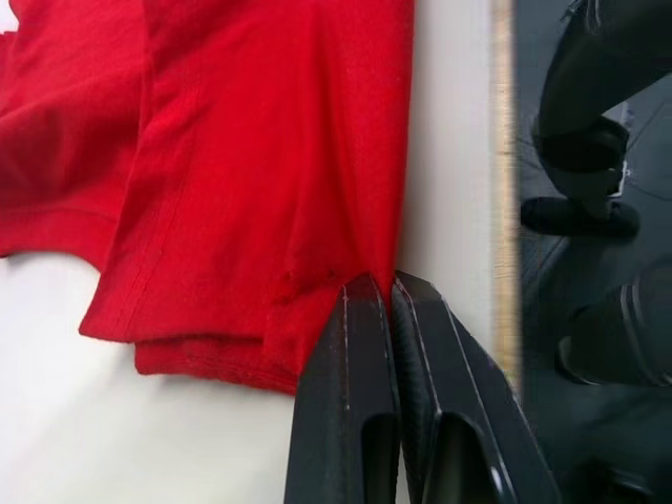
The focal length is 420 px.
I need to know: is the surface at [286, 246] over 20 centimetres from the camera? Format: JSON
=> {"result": false}
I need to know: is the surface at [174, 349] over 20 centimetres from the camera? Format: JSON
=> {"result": false}
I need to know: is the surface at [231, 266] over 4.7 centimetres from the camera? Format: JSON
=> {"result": true}
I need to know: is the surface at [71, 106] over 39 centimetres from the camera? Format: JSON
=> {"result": false}
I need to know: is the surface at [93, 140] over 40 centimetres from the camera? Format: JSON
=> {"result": false}
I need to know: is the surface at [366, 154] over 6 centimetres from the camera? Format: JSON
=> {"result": true}
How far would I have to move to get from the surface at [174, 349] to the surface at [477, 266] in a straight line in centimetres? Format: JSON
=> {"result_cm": 8.5}
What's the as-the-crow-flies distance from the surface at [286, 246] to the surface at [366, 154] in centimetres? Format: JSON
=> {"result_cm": 3.3}
